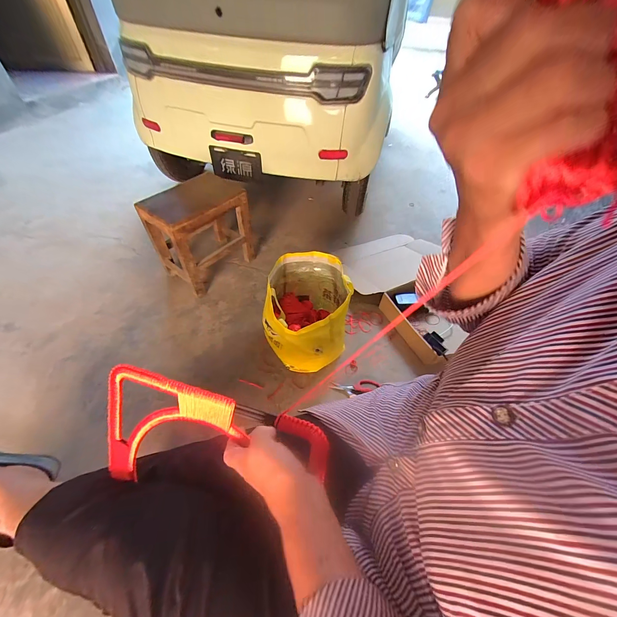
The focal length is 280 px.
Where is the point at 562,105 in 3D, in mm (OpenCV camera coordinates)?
(119, -95, 129)

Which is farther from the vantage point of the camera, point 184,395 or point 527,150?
point 184,395

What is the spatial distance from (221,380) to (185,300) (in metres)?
0.356

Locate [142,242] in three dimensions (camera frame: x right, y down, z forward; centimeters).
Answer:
(-67.3, -27.0, 111.9)

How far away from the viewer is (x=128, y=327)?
0.871 metres

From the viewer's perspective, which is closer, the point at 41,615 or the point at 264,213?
the point at 41,615

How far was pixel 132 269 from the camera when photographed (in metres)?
1.047

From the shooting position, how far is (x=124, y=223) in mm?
1149

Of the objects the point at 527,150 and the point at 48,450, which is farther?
the point at 48,450

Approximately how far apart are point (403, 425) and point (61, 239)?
1476mm

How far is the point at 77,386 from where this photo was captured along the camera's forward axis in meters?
0.755

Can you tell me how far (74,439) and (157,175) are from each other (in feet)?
4.621

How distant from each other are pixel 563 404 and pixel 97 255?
1.389 metres

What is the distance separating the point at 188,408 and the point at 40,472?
0.429 meters

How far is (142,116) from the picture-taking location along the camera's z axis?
1071 millimetres

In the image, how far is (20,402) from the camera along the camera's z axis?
2.353 ft

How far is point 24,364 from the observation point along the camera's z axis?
0.775 metres

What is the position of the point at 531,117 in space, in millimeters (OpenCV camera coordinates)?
(110, -94, 135)

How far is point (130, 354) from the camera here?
2.661 ft

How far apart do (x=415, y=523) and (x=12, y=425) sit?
0.943 metres

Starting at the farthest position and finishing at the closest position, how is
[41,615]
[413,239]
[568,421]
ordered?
[413,239], [41,615], [568,421]

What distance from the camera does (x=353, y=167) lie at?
37.61 inches

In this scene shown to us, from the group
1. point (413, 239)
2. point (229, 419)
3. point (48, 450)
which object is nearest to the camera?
point (229, 419)
